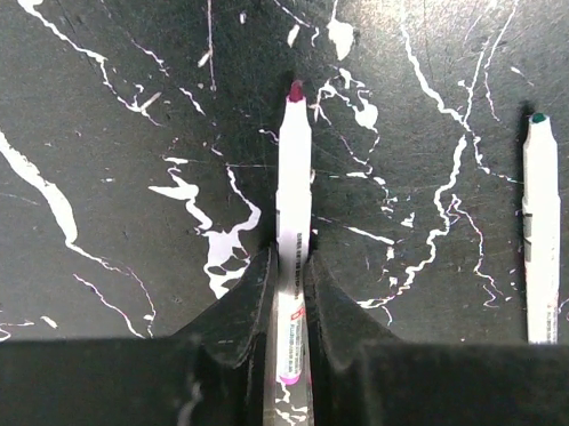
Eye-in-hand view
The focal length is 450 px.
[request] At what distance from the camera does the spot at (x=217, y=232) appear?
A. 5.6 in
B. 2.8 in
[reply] A. 5.6 in
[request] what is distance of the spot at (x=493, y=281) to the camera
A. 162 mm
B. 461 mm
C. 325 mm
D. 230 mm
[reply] A. 162 mm
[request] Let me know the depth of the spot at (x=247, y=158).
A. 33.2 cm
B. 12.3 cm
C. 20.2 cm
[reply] B. 12.3 cm
